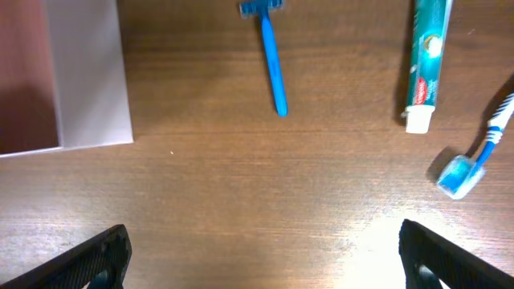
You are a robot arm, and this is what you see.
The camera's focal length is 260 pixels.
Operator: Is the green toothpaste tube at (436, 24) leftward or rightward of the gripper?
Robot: Right.
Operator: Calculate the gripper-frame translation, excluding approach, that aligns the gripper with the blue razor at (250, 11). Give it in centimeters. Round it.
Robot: Left 1 cm, up 8 cm.
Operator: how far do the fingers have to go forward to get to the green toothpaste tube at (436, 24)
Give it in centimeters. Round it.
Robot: 18 cm.
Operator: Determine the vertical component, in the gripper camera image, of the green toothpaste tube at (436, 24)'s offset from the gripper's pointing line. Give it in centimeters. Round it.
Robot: Up 7 cm.
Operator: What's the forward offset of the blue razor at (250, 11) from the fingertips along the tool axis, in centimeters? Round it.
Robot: 21 cm.
